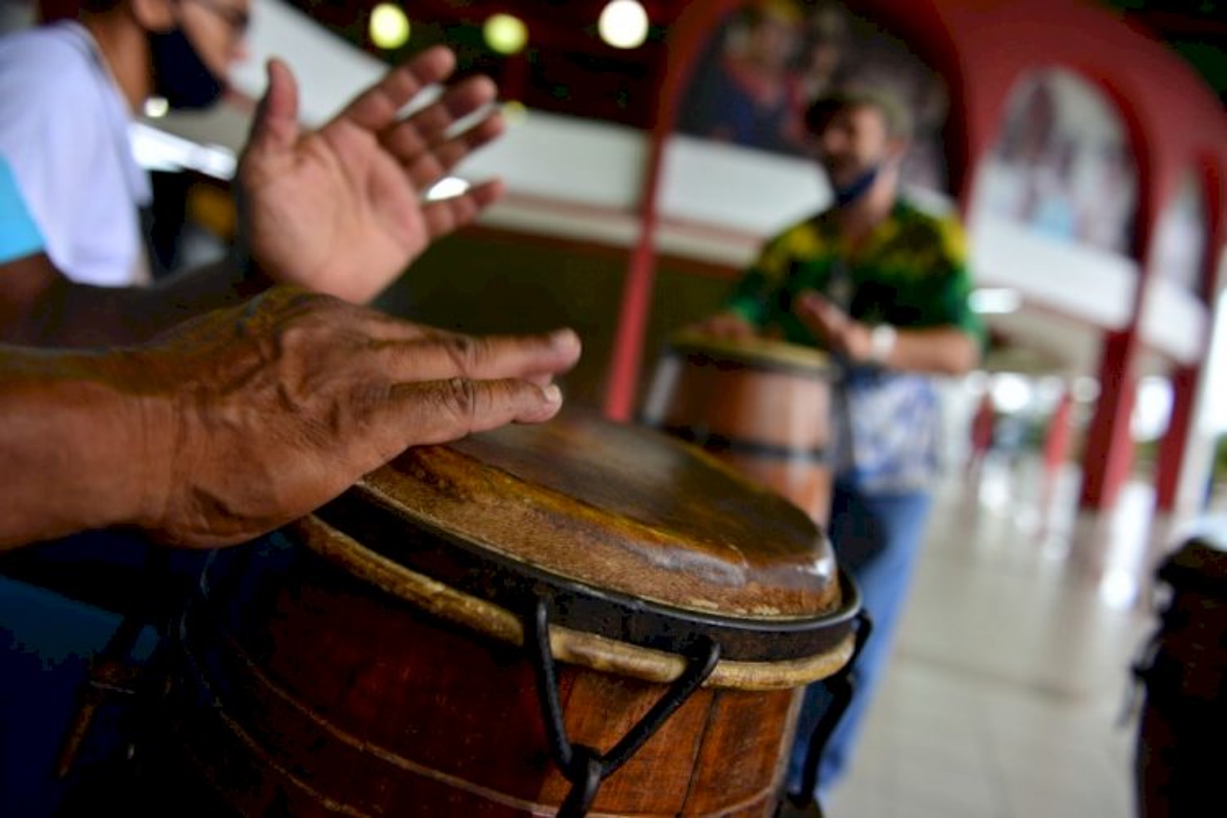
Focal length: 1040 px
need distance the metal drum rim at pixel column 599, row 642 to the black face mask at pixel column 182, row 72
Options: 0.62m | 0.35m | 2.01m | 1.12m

1.12m

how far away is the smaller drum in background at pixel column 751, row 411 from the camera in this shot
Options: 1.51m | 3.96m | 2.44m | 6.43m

1.51m

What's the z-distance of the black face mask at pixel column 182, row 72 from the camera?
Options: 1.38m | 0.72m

1.38m

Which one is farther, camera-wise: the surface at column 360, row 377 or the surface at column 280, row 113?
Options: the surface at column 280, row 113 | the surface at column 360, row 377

the surface at column 280, row 113

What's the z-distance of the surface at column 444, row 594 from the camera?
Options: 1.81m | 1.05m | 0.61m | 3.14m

0.61m

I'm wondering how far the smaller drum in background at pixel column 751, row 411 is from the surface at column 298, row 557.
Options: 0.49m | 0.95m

0.95m

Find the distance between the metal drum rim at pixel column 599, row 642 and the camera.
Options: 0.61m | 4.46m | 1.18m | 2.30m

0.61m

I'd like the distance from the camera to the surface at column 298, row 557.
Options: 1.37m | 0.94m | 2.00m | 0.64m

0.64m

